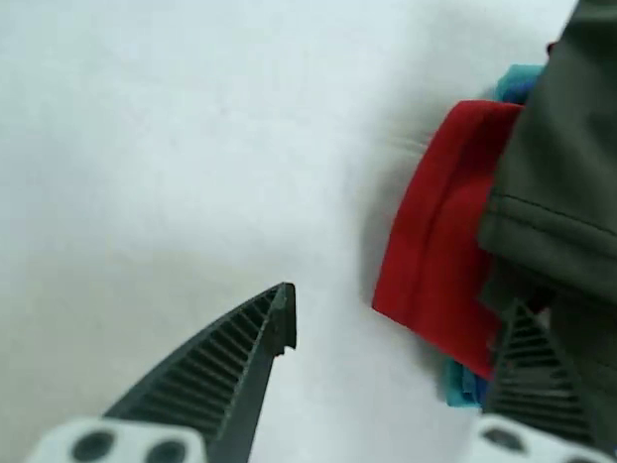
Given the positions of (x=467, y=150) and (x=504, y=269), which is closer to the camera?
(x=504, y=269)

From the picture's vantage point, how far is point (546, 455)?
0.230ft

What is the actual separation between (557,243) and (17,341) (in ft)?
0.672

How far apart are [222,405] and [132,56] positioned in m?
0.203

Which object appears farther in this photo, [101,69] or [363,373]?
[101,69]

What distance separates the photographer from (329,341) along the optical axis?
0.195 meters

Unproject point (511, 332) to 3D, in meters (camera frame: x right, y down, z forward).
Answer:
(0.049, 0.024, 0.106)

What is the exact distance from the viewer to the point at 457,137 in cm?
18.6

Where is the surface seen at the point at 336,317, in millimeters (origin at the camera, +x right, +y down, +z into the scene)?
(13, 38, 198)

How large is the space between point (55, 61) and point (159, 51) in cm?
5.1

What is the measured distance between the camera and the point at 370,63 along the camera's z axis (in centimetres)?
23.9

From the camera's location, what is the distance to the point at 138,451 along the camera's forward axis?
0.071 m

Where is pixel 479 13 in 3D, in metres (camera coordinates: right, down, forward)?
(0.098, -0.124, 0.254)

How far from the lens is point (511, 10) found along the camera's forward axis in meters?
0.256

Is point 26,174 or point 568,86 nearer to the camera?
point 568,86

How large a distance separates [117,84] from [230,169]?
7.2 centimetres

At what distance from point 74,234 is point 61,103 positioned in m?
0.068

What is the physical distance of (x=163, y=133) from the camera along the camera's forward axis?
220 millimetres

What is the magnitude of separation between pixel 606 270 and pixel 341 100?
0.498 feet

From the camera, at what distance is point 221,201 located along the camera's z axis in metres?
0.211

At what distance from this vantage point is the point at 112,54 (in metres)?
0.232

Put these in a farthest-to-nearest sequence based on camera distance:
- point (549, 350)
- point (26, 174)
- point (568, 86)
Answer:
point (26, 174) → point (568, 86) → point (549, 350)

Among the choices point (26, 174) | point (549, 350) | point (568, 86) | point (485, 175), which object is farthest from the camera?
point (26, 174)
